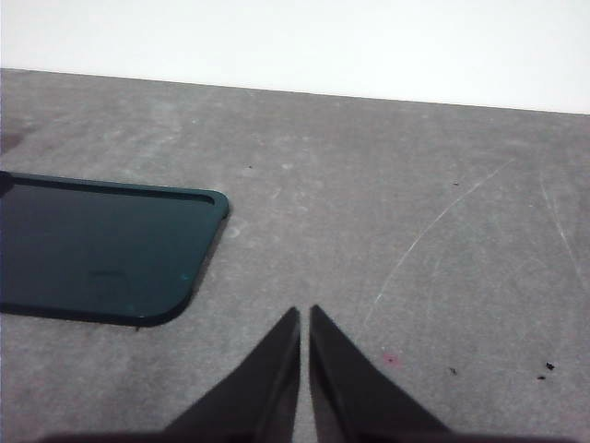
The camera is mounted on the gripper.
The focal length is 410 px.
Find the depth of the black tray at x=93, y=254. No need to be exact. 31 cm
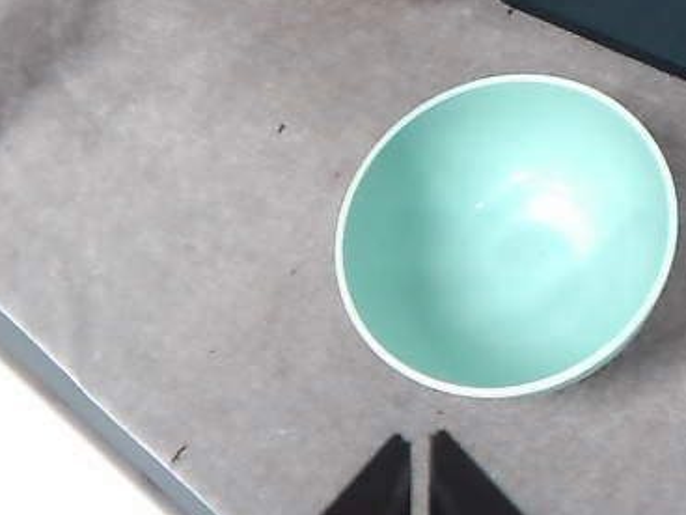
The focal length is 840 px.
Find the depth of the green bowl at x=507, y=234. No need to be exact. 34 cm
